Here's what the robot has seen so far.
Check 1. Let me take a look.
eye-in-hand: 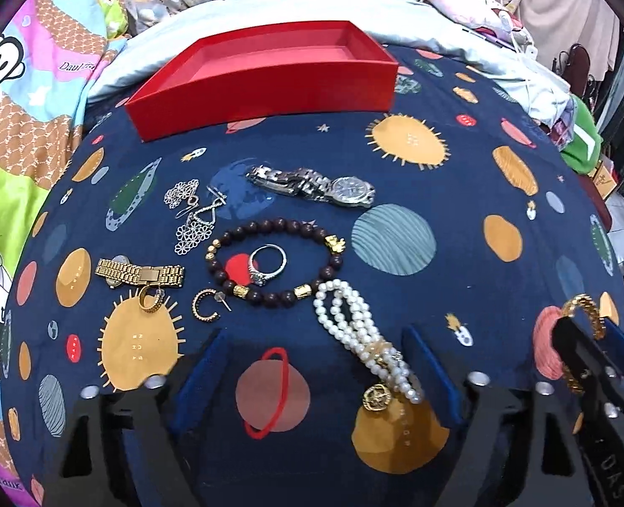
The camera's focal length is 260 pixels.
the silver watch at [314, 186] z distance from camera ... 151 mm.
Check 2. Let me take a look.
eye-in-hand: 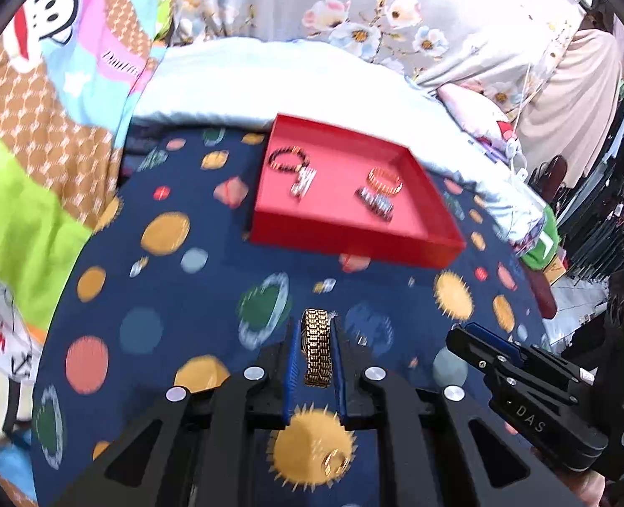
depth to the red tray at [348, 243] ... 254 mm.
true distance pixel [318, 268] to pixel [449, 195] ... 348 mm.
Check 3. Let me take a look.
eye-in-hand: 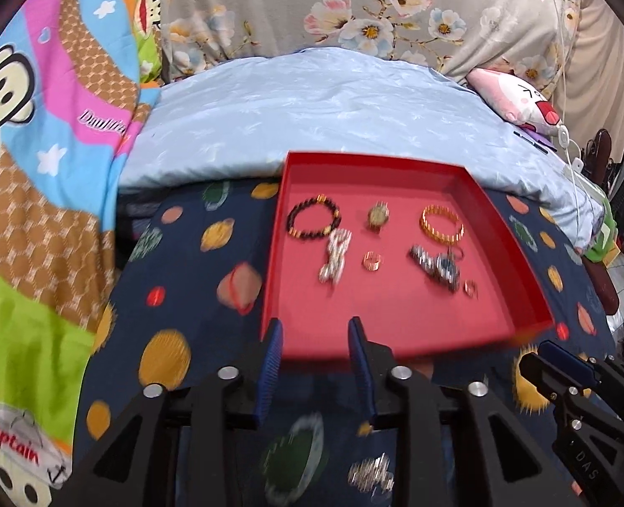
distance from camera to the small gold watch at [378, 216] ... 260 mm.
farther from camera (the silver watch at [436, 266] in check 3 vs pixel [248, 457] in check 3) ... The silver watch at [436, 266] in check 3.
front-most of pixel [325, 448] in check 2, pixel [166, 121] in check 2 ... Pixel [325, 448] in check 2.
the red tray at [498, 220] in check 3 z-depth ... 229 mm.
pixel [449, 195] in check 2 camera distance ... 444 mm.
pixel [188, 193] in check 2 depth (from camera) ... 274 mm.
